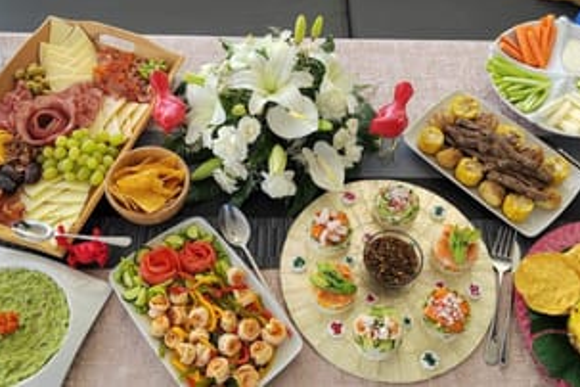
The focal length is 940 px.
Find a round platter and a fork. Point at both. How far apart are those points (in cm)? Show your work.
Round platter: at (402, 301), depth: about 146.8 cm
Fork: at (500, 269), depth: about 150.1 cm
Offset across the image: about 16.8 cm
Depth offset = 150.1 - 146.8 = 3.3 cm
Distance = sqrt(offset across the image^2 + depth offset^2) = sqrt(16.8^2 + 3.3^2) = 17.1 cm
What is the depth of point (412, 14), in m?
2.188
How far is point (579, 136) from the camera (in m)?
1.641
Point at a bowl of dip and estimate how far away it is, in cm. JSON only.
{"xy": [569, 83], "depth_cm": 171.4}
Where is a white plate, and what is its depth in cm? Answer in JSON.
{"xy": [473, 192], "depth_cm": 158.7}
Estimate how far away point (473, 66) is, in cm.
178.6
